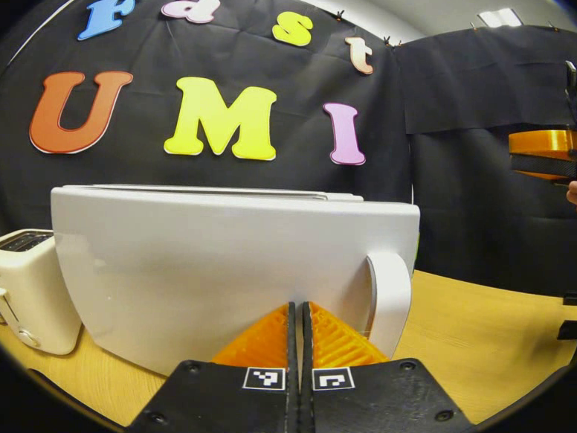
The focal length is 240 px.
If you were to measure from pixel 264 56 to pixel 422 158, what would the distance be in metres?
0.824

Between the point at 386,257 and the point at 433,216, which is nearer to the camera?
the point at 386,257

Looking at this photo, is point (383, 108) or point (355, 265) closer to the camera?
point (355, 265)

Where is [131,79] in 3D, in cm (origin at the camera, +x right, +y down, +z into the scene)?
(-45.6, -42.4, 45.6)

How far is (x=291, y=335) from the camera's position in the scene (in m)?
0.101

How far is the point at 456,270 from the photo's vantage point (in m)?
0.840

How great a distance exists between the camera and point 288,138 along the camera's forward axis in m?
0.735

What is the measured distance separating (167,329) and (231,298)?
5.5 cm

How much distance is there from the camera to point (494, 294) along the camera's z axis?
39.5cm

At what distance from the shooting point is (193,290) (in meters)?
0.124

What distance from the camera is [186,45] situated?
20.38 inches

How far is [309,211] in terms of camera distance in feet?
0.425

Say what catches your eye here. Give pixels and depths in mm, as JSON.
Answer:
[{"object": "microwave door", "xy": [233, 266], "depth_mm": 126}, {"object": "handle", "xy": [390, 300], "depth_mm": 122}]

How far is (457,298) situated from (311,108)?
80.7cm

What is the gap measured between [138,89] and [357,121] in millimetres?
790

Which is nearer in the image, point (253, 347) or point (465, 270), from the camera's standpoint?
point (253, 347)

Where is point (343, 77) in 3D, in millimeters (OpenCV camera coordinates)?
(218, -655, 810)

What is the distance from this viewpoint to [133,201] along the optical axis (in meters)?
0.112
